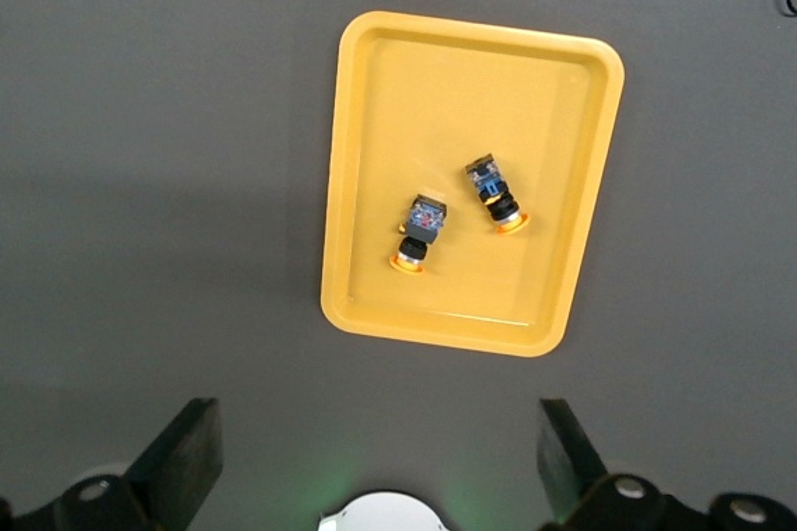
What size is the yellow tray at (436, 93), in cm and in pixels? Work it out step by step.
Actual span ≈ 33.3 cm
Opposite edges: (443, 345), (486, 26)
Span in the image = √((486 − 443)² + (345 − 26)²) = 322 px
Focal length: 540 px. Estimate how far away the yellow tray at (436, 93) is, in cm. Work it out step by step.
Depth = focal length × actual span / span in the image = 540 × 33.3 / 322 = 55.8 cm
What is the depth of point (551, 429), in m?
0.133
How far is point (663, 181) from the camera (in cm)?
55.1
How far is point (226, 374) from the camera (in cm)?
66.4
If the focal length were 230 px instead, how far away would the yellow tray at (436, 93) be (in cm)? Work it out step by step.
Depth = focal length × actual span / span in the image = 230 × 33.3 / 322 = 23.8 cm
